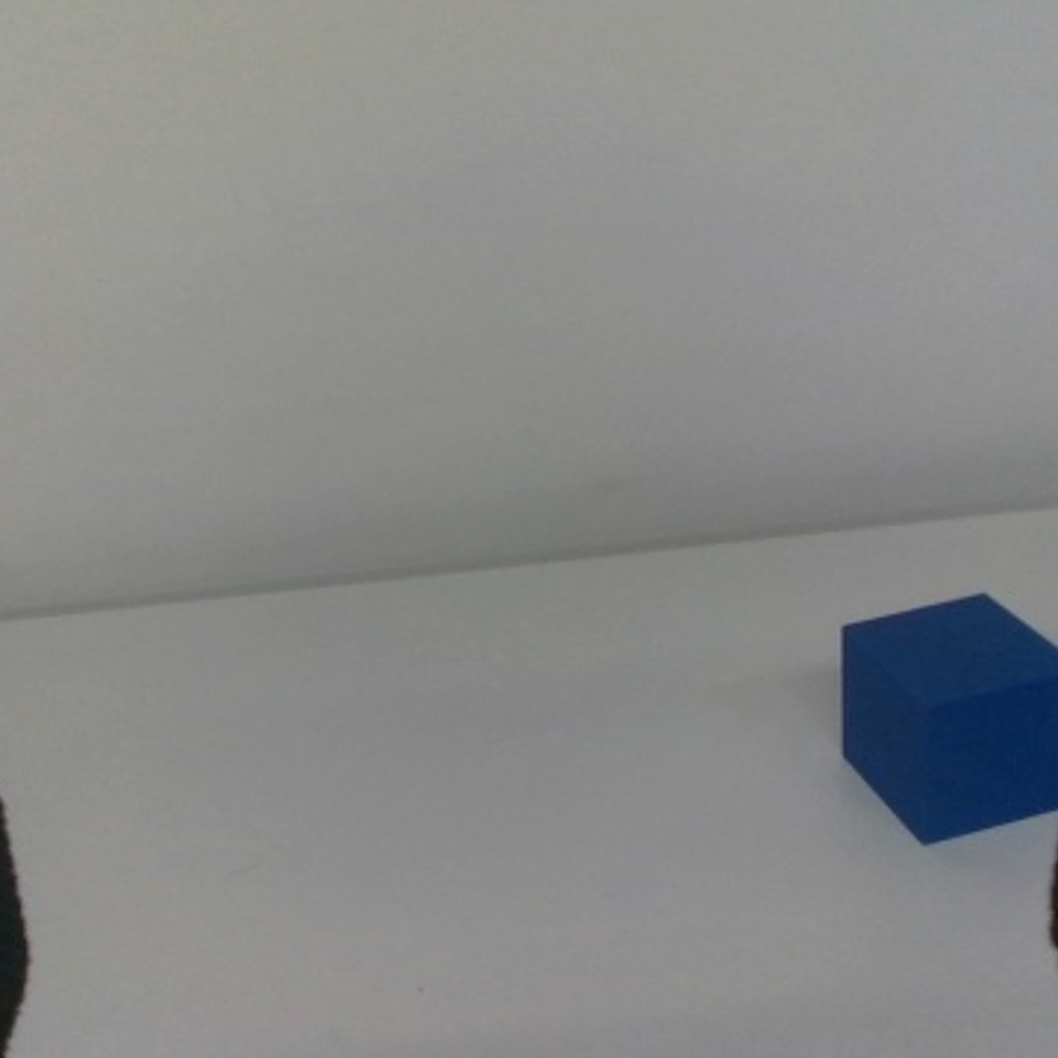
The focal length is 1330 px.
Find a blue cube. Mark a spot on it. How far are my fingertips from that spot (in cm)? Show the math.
Where the fingertips would meet: at (538, 855), depth ≈ 11.9 cm
Blue cube: at (962, 689), depth ≈ 38.9 cm
Ahead = object depth − fingertip depth = 38.9 − 11.9 = 27.0 cm
Right of the fingertips ≈ 13.2 cm
Down from the fingertips ≈ 1.6 cm
Distance = √(ahead² + right² + down²) = √(27.0² + 13.2² + 1.6²) = 30.1 cm
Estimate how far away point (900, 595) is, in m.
0.545
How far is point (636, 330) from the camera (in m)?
0.607
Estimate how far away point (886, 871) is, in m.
0.397
